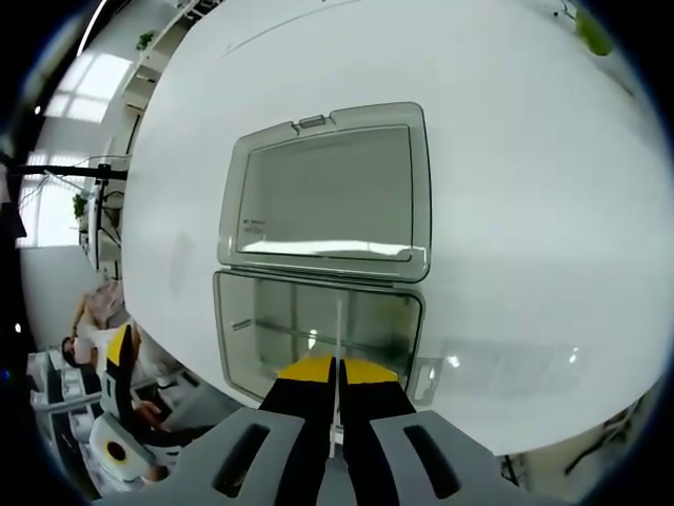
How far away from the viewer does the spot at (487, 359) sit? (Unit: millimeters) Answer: 131
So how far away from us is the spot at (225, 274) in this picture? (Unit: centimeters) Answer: 17.2
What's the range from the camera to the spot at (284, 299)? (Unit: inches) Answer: 7.6
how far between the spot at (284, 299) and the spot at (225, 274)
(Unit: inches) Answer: 2.2
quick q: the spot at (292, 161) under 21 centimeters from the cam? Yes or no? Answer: yes
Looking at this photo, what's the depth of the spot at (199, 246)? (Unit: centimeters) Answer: 24.4
